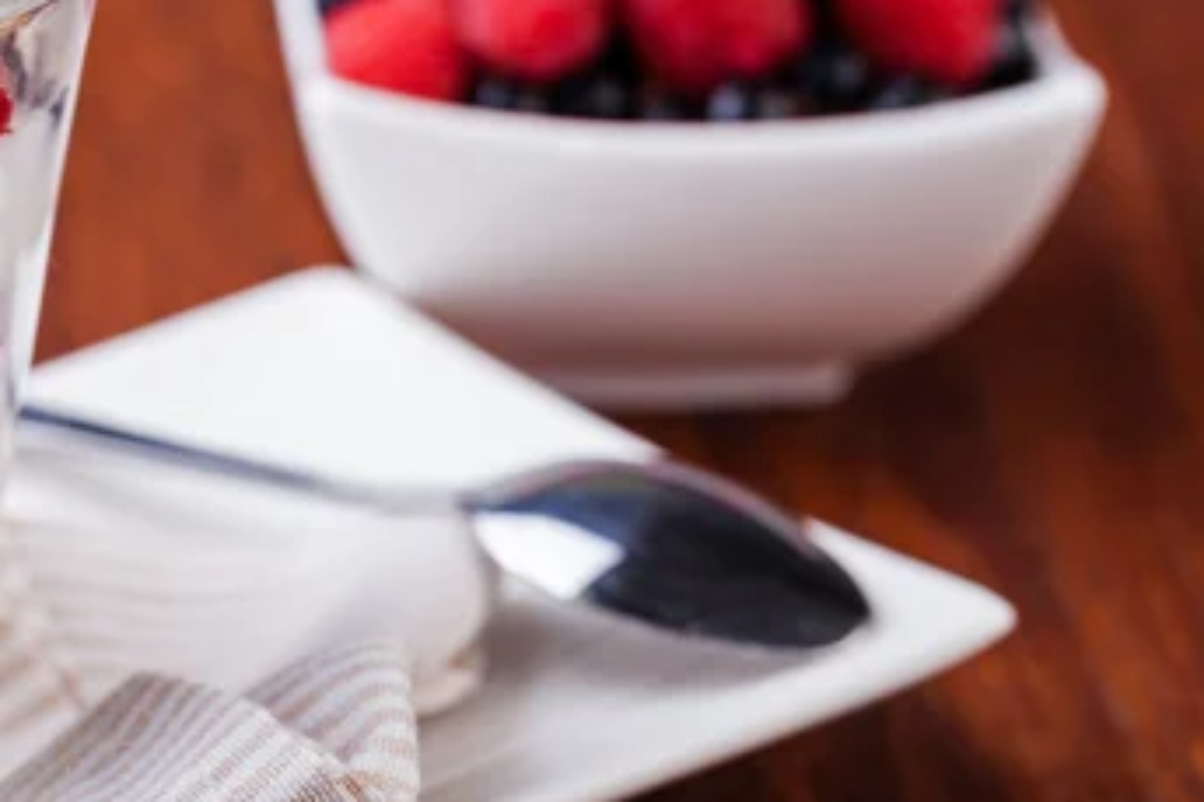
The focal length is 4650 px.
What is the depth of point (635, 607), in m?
0.473
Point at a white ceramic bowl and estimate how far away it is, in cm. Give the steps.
Position in the image: (684, 201)
Endpoints: (313, 166), (1041, 229)
Span in pixels = √((1041 − 313)² + (229 − 166)²) = 731 px
Actual span ≈ 8.6 cm
Depth = focal length × actual span / span in pixels = 4650 × 8.6 / 731 = 54.7 cm
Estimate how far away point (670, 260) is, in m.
0.548
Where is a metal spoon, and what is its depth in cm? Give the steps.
Position in the image: (589, 537)
Endpoints: (22, 411), (862, 600)
Span in pixels = √((862 − 22)² + (600 − 411)²) = 861 px
Actual span ≈ 8.8 cm
Depth = focal length × actual span / span in pixels = 4650 × 8.8 / 861 = 47.5 cm
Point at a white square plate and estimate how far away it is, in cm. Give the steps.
Position in the image: (544, 656)
Endpoints: (131, 334), (768, 740)
Span in pixels = √((768 − 131)² + (740 − 334)²) = 755 px
Actual span ≈ 7.7 cm
Depth = focal length × actual span / span in pixels = 4650 × 7.7 / 755 = 47.4 cm
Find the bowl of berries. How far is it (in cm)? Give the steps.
Position in the image: (677, 75)
Endpoints: (278, 5), (1090, 138)
Span in pixels = √((1090 − 278)² + (138 − 5)²) = 823 px
Actual span ≈ 9.9 cm
Depth = focal length × actual span / span in pixels = 4650 × 9.9 / 823 = 55.9 cm
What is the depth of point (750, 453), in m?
0.550
